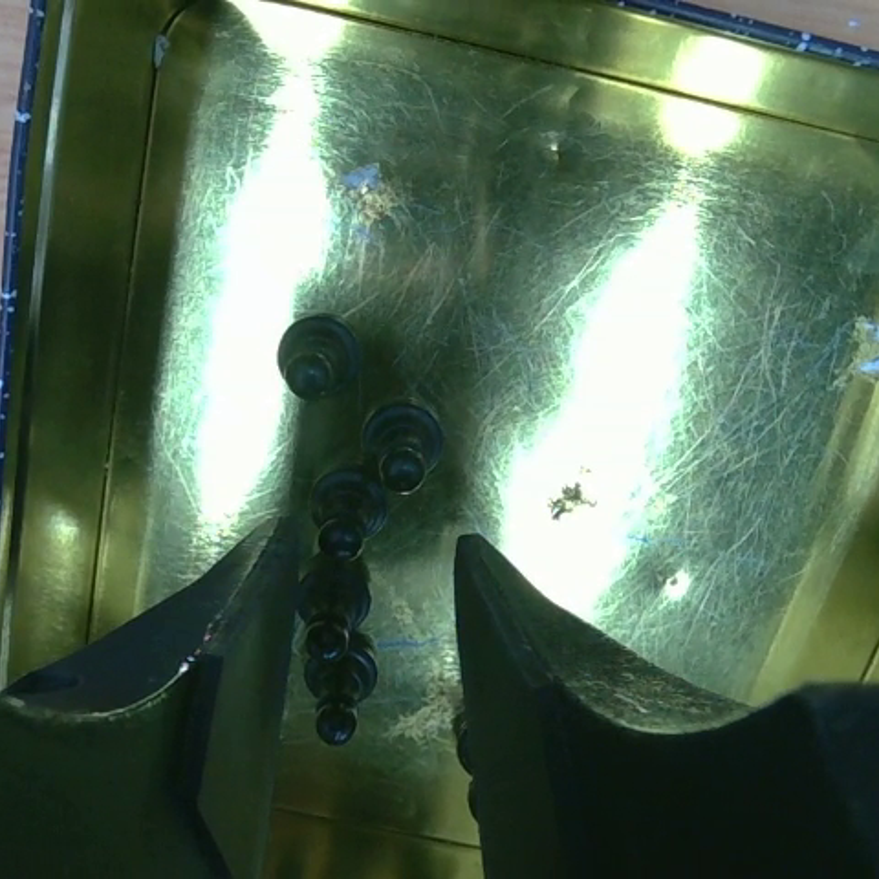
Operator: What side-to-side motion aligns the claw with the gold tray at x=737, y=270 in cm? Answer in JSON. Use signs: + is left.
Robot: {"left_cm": -6.7}
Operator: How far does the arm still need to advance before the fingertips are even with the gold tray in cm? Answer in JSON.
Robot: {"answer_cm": 3.9}
